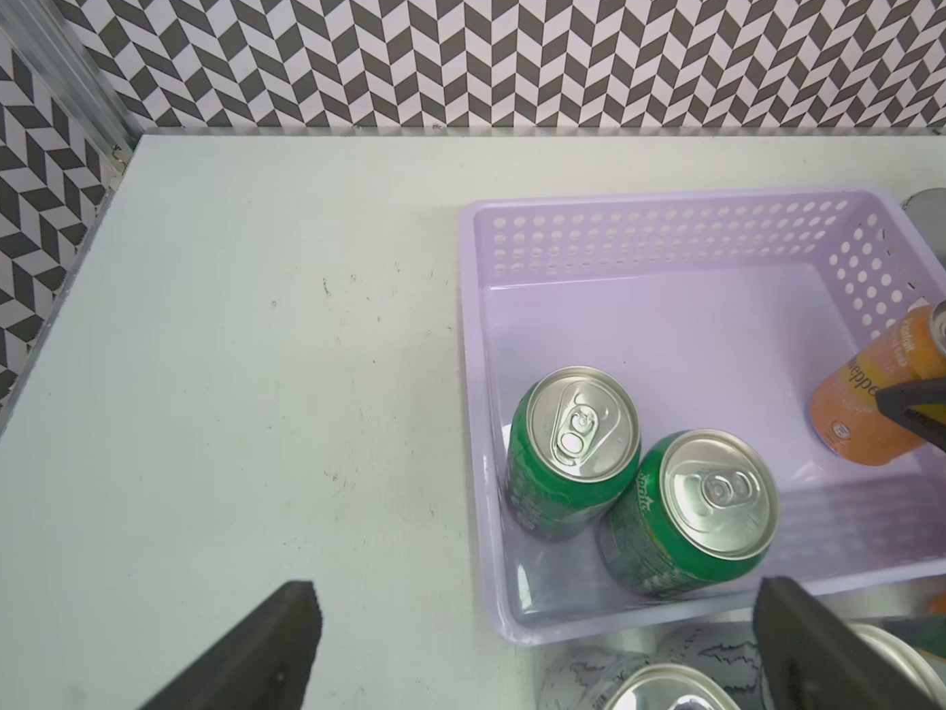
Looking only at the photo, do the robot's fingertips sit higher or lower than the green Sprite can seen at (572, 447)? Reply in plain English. The robot's fingertips are lower in the photo.
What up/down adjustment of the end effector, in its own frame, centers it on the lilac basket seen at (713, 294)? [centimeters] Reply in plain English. The TCP, moving up or down in gripper coordinates to center on the lilac basket seen at (713, 294), needs to go 7 centimeters down.
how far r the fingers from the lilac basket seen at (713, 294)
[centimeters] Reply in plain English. Around 36 centimeters to the lilac basket.
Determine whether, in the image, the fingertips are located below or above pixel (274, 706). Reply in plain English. In the image, the fingertips are above pixel (274, 706).
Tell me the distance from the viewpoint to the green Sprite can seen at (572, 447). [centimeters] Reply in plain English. I'd say 21 centimeters.
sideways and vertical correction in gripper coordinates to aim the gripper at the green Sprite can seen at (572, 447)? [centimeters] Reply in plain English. The alignment correction needed for the green Sprite can seen at (572, 447) in the end effector's frame is 3 centimeters to the right and 5 centimeters down.
